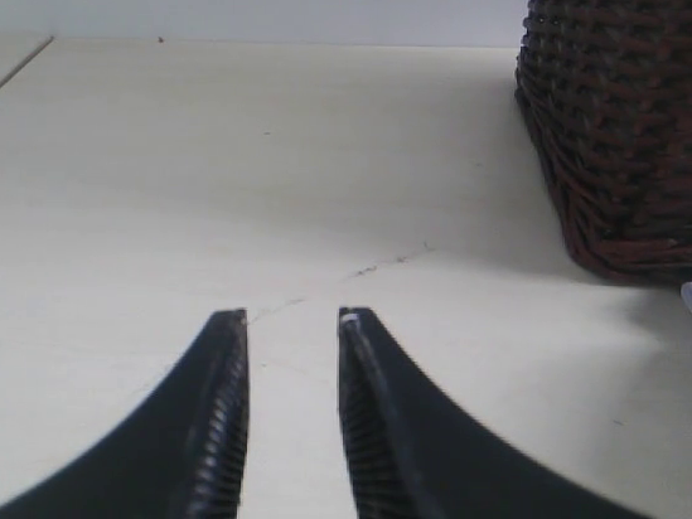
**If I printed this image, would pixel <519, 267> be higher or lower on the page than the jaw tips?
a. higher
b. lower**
a

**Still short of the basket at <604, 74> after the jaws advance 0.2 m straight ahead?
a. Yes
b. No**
a

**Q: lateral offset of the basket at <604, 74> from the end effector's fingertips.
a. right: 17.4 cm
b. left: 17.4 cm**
a

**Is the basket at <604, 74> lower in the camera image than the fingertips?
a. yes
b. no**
b

